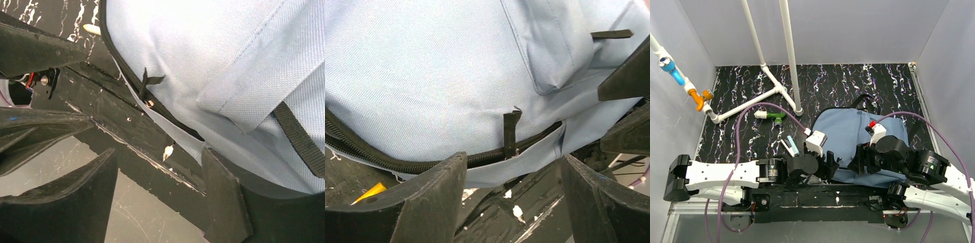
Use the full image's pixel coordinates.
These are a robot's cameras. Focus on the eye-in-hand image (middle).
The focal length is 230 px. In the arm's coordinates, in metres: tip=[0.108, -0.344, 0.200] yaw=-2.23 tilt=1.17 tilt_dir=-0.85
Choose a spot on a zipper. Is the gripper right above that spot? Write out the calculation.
Zipper: pixel (362, 153)
Where the gripper would land: (485, 167)
Error right in the image ≈ -0.094 m
Error up in the image ≈ 0.006 m
Image right, in the arm's axes = (cos(yaw), sin(yaw)) = (cos(-2.23), sin(-2.23)) = (-0.612, -0.790)
Image up, in the arm's axes = (-sin(yaw), cos(yaw)) = (0.790, -0.612)
Move = error right · image right + error up · image up = -0.094 · (-0.612, -0.790) + 0.006 · (0.790, -0.612) = (0.062, 0.071) m
Goal = tip + move = (0.108, -0.344) + (0.062, 0.071) = (0.170, -0.273) m
Distance to move = √(0.062² + 0.071²) = 0.094 m
Lined up (within 0.02 m)? 0.094 ≥ 0.02, so no
